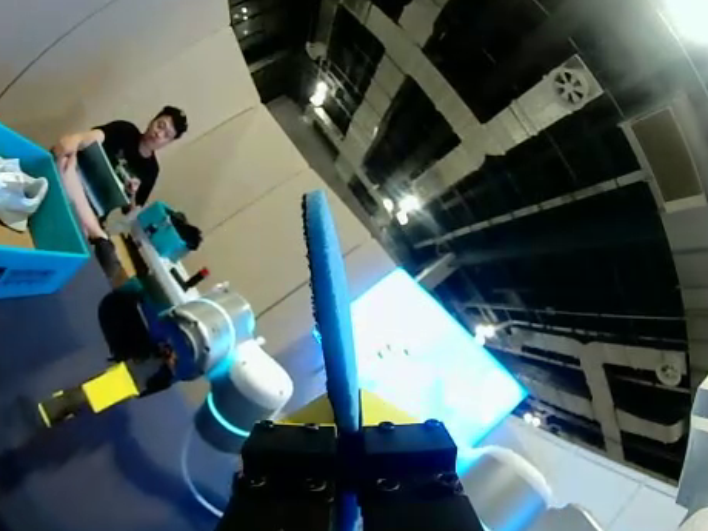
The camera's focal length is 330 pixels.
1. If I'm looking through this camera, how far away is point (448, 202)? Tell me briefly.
From the viewpoint of this photo, point (448, 202) is 5.65 meters away.
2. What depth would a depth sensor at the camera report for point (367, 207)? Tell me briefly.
Measured from the camera, point (367, 207) is 7.25 meters away.
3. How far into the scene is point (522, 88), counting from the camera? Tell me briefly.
In this image, the depth of point (522, 88) is roughly 3.18 meters.
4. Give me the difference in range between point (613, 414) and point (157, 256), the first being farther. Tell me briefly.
The depth gap between point (157, 256) and the farther point (613, 414) is 2.84 meters.
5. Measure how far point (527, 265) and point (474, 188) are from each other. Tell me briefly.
Going straight from point (527, 265) to point (474, 188) covers 1.57 meters.
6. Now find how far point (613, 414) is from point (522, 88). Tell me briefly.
The straight-line distance between point (522, 88) and point (613, 414) is 6.08 meters.
